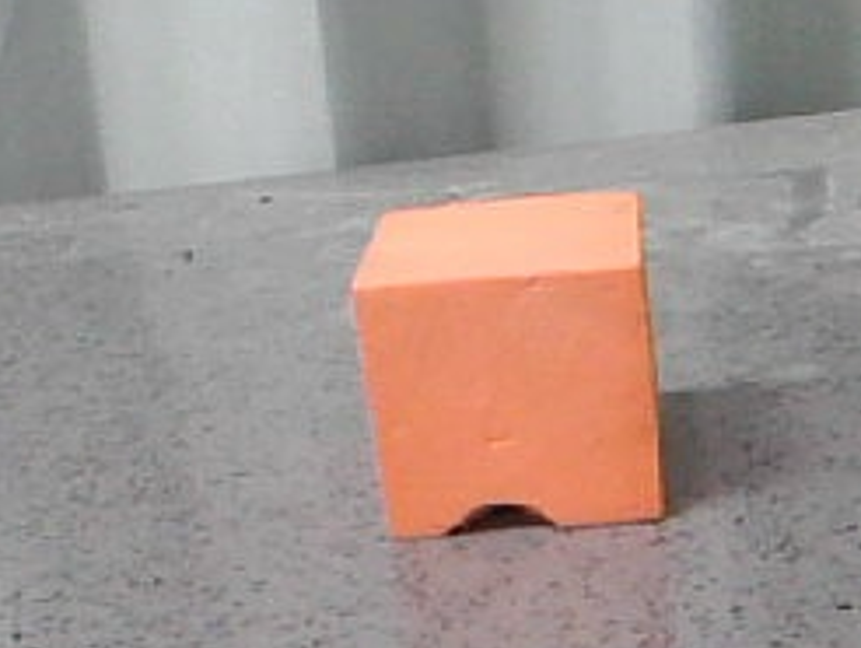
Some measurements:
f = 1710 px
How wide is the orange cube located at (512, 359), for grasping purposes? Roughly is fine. 6 cm
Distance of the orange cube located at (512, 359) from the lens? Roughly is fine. 36 cm
